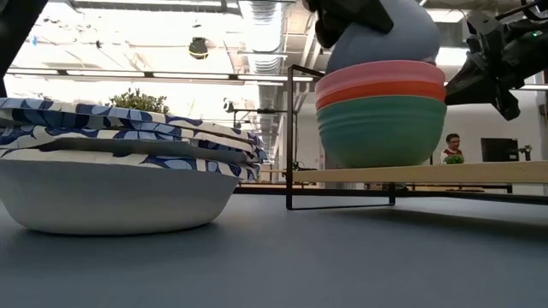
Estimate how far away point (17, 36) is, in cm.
38.0
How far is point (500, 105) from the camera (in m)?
0.444
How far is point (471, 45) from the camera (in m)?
0.450
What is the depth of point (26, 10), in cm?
37.4
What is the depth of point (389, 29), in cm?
27.7
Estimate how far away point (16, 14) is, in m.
0.367
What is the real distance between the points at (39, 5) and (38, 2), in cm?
0.4
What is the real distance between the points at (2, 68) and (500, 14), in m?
0.700
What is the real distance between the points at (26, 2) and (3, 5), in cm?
2.6
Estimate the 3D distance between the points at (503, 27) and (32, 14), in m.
0.606
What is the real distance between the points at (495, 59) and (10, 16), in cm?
63.7
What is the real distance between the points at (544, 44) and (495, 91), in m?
0.075
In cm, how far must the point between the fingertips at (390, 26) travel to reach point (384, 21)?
0.8
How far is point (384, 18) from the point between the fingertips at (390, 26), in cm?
1.0
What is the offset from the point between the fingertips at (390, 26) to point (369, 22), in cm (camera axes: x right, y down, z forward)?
-2.0, -0.5, 0.1
